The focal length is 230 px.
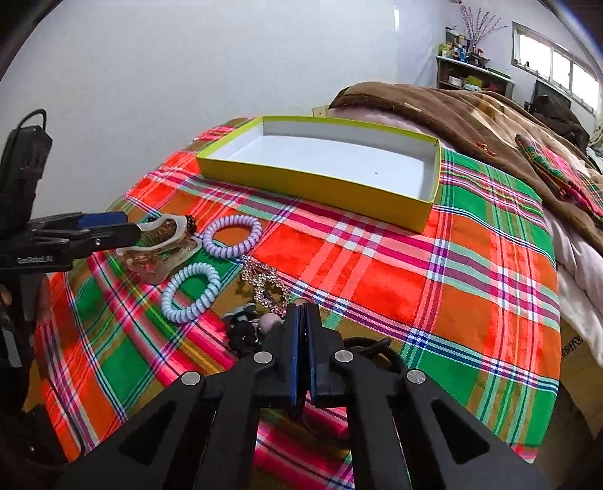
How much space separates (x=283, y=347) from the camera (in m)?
0.080

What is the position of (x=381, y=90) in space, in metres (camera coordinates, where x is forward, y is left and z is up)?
(0.429, -0.195, 0.388)

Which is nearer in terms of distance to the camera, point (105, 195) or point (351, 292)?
point (351, 292)

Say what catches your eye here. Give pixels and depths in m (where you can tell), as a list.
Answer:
- yellow box (313, 181): 0.198 m
- pale blue coil tie (190, 287)
- lilac coil tie (232, 236)
- black hair ties (371, 349)
- bobble ties (260, 324)

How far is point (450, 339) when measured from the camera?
0.385 ft

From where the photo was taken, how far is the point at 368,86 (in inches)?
17.78

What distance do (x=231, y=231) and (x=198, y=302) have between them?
8.0cm

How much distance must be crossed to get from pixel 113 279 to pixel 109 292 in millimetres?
16

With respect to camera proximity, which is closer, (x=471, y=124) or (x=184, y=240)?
(x=184, y=240)

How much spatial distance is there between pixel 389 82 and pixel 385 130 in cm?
150.7

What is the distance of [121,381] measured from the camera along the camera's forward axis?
0.119m

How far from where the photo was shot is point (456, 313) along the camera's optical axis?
12.7 centimetres

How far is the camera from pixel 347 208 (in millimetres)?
201

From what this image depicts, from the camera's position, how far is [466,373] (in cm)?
10.1

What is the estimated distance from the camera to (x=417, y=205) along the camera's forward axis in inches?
6.32

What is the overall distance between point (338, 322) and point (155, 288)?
0.516ft

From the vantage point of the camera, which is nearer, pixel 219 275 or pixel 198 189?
pixel 219 275

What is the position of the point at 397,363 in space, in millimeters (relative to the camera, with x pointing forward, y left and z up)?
(106, -53, -59)
